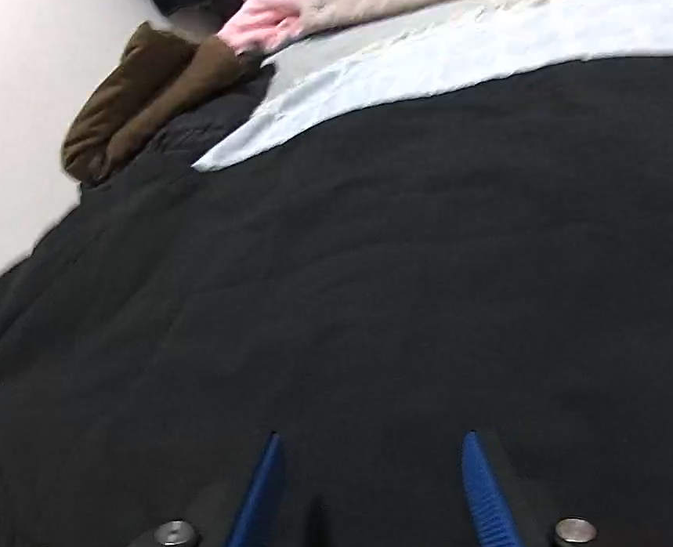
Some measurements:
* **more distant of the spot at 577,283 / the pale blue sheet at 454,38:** pale blue sheet at 454,38
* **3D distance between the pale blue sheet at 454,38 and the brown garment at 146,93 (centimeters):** 44
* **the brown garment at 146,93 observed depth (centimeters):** 66
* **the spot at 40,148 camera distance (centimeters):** 126
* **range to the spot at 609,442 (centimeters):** 11
